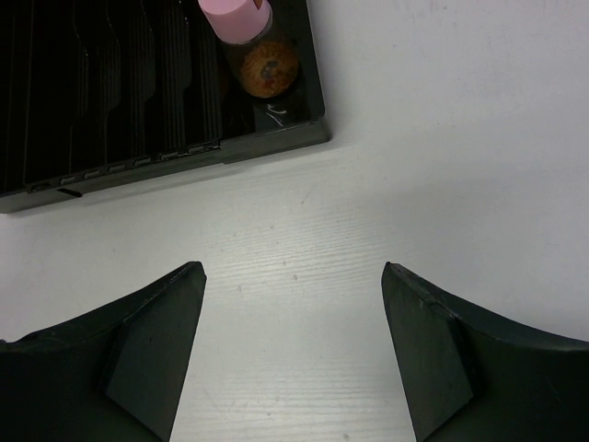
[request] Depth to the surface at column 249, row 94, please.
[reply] 360 millimeters
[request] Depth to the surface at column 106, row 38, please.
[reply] 416 millimeters
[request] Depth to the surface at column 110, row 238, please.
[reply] 372 millimeters
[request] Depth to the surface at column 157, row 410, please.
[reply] 102 millimeters
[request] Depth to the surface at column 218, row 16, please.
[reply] 263 millimeters
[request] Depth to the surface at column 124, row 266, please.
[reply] 362 millimeters
